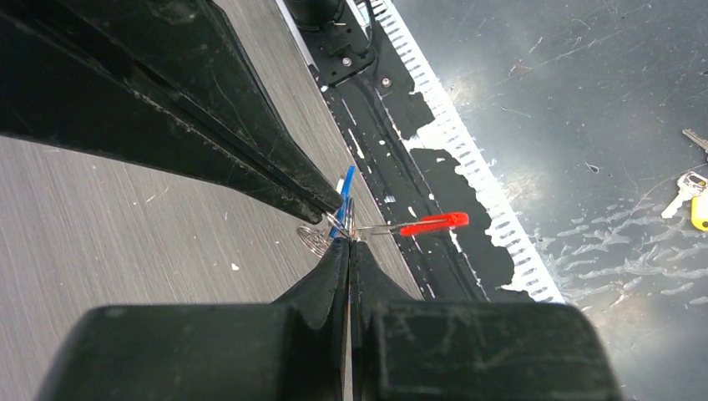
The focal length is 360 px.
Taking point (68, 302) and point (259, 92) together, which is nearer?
point (259, 92)

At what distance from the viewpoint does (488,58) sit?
0.410 metres

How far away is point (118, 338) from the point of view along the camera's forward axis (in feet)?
0.107

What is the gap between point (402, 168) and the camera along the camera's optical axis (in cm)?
41.6

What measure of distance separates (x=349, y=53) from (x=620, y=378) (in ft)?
1.482

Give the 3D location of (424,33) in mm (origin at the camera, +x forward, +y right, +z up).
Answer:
(428, 84, 201)

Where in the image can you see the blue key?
[345, 185]

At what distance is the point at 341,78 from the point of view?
43.7cm

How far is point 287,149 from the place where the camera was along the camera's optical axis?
99 millimetres

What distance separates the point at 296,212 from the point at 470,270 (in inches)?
12.48

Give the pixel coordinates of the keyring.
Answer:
(320, 235)

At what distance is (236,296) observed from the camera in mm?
438

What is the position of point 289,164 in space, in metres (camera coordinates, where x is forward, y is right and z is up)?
(0.102, -0.018, 0.011)

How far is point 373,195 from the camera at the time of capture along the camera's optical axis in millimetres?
419

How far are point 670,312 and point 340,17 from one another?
0.477 metres

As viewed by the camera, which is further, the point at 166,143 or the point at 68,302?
the point at 68,302

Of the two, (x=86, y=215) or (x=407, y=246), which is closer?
(x=407, y=246)

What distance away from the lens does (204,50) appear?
7.1 cm

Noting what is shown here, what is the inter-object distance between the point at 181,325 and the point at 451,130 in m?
0.407
